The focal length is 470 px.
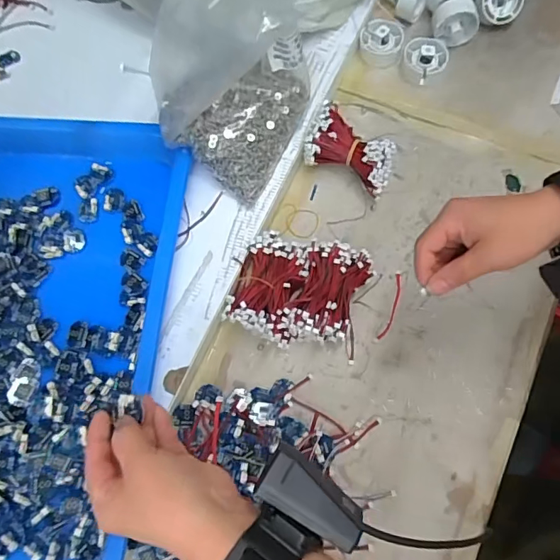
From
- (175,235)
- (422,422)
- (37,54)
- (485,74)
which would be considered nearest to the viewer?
(422,422)

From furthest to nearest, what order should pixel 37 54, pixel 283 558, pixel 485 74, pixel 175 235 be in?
1. pixel 37 54
2. pixel 485 74
3. pixel 175 235
4. pixel 283 558

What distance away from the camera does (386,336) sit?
19.81 inches

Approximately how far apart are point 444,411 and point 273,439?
179mm

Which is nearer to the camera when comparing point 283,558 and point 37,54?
point 283,558

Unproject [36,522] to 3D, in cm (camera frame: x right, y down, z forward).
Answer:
(-22.6, 22.5, 44.2)

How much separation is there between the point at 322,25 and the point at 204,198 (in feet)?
0.873

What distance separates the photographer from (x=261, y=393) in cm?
49.3

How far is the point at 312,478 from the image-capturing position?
282 millimetres

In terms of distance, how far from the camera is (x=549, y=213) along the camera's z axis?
31.3cm

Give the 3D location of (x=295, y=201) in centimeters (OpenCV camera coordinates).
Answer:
(1.9, -9.4, 56.5)

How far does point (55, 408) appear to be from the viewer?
46.8 cm

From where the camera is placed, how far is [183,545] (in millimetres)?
274

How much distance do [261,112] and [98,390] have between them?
33.0cm

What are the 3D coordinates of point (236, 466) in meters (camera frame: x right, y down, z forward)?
(-0.042, 0.182, 0.455)

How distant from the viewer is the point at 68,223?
0.549 meters

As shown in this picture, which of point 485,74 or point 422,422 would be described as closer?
point 422,422

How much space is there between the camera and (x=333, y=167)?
571 millimetres

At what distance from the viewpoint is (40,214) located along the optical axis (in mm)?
554

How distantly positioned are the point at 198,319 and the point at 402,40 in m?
0.436

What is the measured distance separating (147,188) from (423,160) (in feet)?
1.079

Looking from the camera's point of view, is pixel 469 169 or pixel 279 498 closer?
pixel 279 498

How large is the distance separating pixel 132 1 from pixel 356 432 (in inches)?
22.69
